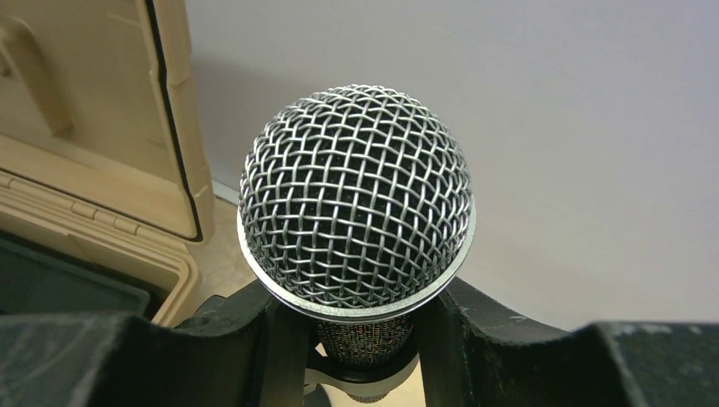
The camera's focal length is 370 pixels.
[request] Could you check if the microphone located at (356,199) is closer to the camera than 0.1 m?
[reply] Yes
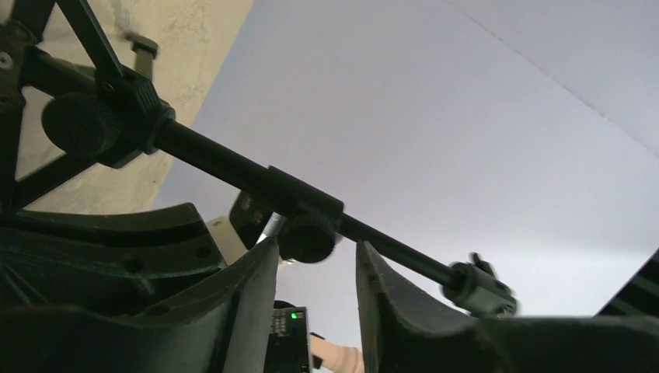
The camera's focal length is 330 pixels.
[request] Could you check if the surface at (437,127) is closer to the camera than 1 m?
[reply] Yes
